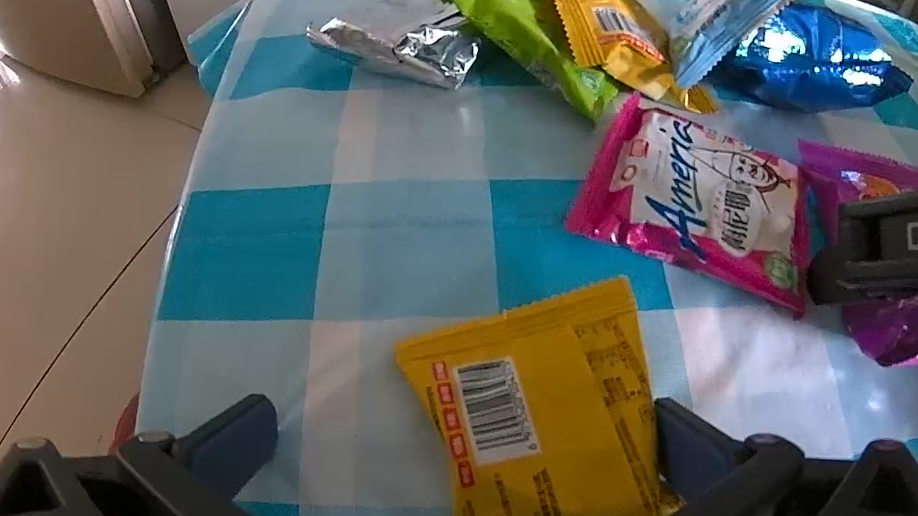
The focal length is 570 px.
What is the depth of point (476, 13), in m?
0.198
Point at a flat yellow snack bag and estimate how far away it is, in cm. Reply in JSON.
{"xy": [532, 414], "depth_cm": 12.6}
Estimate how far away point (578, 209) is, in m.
0.178
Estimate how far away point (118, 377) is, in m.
0.458
